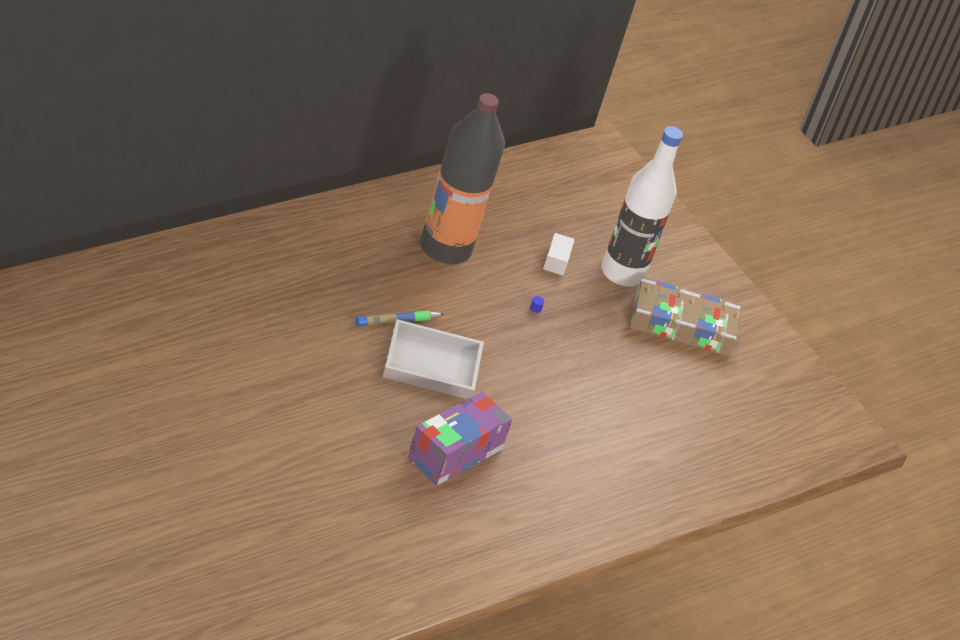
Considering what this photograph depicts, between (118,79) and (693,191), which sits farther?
(693,191)

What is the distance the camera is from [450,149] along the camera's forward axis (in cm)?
391.6

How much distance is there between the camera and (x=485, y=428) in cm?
369.5

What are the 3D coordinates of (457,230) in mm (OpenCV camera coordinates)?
(-36, -143, 3997)

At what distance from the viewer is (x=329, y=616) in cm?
346.0

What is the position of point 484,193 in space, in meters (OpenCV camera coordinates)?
(0.007, -0.201, 3.958)

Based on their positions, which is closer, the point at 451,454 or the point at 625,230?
the point at 451,454

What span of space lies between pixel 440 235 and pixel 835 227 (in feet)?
5.120

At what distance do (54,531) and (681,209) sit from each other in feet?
4.396

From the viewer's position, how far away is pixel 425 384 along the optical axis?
3823 mm

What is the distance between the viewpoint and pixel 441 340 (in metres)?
3.903

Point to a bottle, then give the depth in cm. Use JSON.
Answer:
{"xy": [643, 215], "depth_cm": 400.4}

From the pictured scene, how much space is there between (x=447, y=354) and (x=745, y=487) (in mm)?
505

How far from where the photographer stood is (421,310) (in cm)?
395.3

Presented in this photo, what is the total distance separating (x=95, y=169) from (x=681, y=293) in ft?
3.168

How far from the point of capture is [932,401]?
5.000m

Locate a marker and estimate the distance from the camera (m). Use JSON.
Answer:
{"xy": [396, 316], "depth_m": 3.908}

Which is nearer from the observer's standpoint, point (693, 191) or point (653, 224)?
point (653, 224)

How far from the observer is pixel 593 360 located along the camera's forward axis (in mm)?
3960
